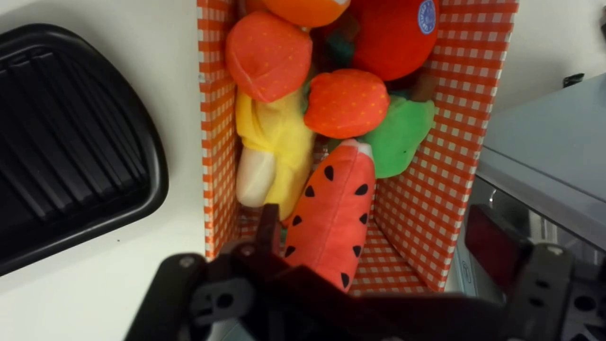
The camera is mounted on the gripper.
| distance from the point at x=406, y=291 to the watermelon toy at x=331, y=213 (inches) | 4 |
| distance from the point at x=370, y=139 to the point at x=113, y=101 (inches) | 7 |
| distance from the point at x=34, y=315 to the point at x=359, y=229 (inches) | 12 |
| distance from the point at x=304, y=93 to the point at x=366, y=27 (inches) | 2 |
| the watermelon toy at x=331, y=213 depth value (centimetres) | 23 |
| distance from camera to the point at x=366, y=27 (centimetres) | 20 |
